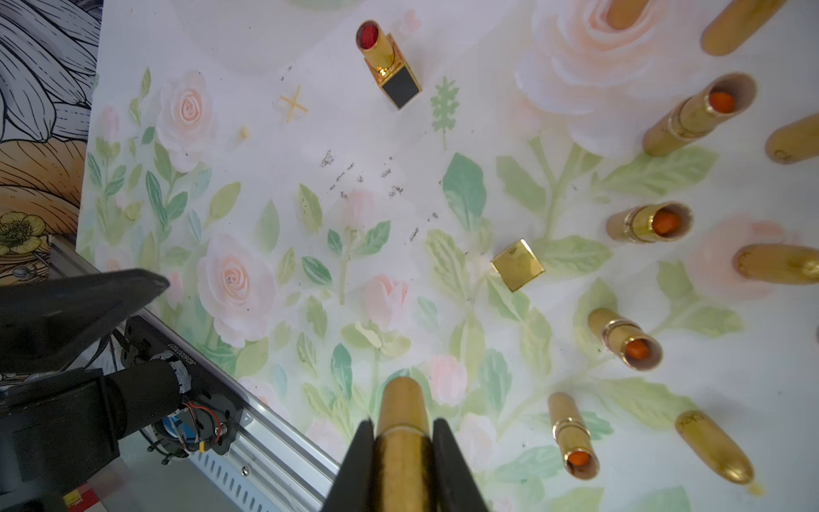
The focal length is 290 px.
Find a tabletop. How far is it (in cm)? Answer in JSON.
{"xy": [274, 146], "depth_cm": 27.0}
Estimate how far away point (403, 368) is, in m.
0.24
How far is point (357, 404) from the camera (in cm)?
26.1
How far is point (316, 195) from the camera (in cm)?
25.8
